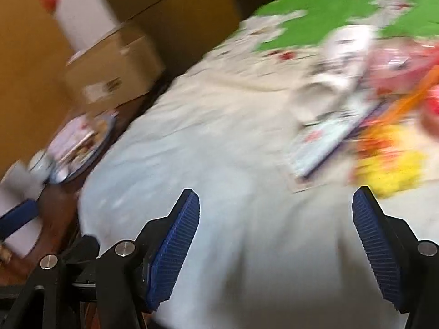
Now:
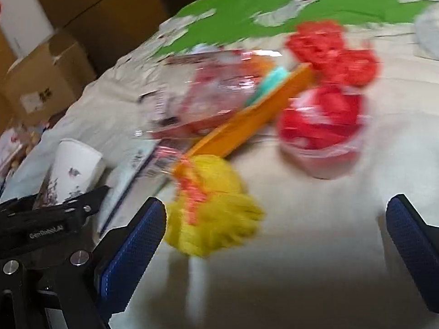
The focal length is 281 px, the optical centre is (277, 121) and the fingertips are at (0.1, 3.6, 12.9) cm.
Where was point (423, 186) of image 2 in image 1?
out of view
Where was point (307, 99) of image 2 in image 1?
out of view
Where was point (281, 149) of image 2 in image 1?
[425, 124]
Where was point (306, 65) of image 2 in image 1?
out of view
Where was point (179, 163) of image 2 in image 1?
[379, 128]
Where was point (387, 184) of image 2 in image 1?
out of view
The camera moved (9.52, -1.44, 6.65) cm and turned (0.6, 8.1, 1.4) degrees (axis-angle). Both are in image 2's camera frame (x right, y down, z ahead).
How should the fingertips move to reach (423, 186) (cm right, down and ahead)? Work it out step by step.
Same point in image 1: out of view, so can't triangulate
Depth ≈ 12.7 cm
Right of the camera ≈ 7.5 cm
Down from the camera ≈ 3.4 cm
From the fingertips = (right, down, depth) - fingertips = (7.5, 3.4, 12.7) - (0.1, 3.6, 12.9) = (7.4, -0.2, -0.2) cm
Would closing now pinch that exact spot? no
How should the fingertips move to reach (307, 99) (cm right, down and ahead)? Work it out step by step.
Same point in image 1: out of view, so can't triangulate
Depth ≈ 16.7 cm
Right of the camera = (x - centre x) · depth / focal length = (307 - 277) · 16.7 / 281 = 1.8 cm
Down from the camera = (y - centre y) · depth / focal length = (99 - 121) · 16.7 / 281 = -1.3 cm
From the fingertips = (right, down, depth) - fingertips = (1.8, -1.3, 16.7) - (0.1, 3.6, 12.9) = (1.7, -4.9, 3.8) cm
Would closing now pinch that exact spot? no
